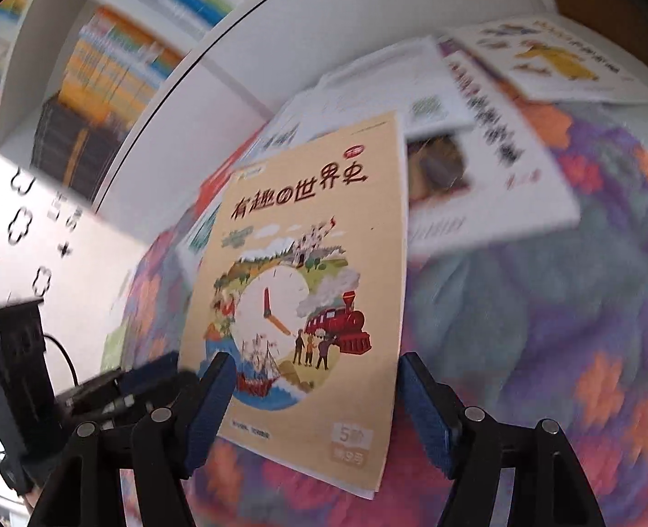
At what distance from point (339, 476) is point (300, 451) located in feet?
0.087

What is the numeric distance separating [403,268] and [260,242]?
10.8 cm

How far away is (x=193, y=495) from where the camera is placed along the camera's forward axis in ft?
0.494

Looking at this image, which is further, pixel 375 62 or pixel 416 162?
pixel 375 62

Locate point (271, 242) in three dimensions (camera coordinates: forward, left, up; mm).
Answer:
(194, 36, 15)

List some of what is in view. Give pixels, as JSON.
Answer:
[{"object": "flowered cloth", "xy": [583, 327]}]

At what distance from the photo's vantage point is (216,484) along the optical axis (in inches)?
5.71

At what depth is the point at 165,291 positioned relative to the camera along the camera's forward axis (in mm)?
346

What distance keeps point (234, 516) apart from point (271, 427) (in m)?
0.082

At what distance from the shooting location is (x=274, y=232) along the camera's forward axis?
0.646ft

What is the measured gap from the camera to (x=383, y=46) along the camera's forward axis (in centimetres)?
30.4

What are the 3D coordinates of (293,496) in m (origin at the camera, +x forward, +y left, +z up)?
(0.115, 0.015, -0.127)

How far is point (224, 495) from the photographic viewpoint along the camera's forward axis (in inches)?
5.38

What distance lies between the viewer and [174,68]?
34.2 centimetres

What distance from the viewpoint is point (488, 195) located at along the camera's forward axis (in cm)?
13.0

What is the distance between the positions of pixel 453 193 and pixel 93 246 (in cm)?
199.2

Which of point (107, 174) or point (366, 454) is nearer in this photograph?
point (366, 454)

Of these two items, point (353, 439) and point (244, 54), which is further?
point (244, 54)
